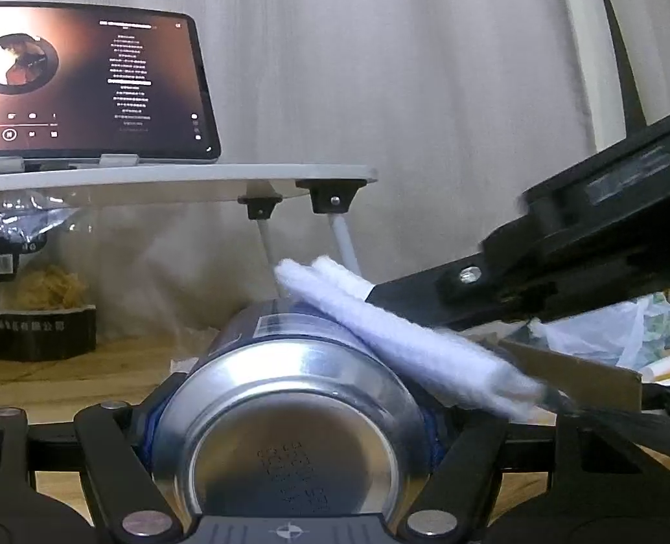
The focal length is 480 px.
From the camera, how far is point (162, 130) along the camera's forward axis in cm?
34.1

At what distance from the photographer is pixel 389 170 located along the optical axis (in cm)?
76.7

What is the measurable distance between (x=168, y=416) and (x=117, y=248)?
61.7 centimetres

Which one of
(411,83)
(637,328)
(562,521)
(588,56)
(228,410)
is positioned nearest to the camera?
(562,521)

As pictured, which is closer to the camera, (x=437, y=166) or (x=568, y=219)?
(x=568, y=219)

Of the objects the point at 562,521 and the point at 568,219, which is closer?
the point at 562,521

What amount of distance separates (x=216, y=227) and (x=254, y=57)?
261 mm

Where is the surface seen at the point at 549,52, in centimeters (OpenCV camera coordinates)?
(46.1, -45.5, 87.4)

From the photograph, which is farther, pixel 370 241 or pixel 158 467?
pixel 370 241

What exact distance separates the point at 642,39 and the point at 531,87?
0.626 meters

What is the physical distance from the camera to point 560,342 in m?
0.721

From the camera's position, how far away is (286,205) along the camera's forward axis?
71.9 cm

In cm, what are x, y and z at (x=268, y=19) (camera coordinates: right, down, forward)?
(-9.5, -38.9, 67.0)

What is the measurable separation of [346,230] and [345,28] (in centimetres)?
50.0

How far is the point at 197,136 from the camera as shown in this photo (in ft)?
1.174

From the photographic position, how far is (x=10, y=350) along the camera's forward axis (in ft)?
1.756

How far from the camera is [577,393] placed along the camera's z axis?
1.944 ft

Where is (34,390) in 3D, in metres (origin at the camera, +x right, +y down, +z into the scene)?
(-0.318, 0.129, 0.437)

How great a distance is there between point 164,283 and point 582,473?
68.9 centimetres

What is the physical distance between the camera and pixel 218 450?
0.094 m

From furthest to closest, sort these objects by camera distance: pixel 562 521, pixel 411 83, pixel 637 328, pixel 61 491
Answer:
pixel 411 83 > pixel 637 328 > pixel 61 491 > pixel 562 521

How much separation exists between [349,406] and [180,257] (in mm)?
636

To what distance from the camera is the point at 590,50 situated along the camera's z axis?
1.016 metres
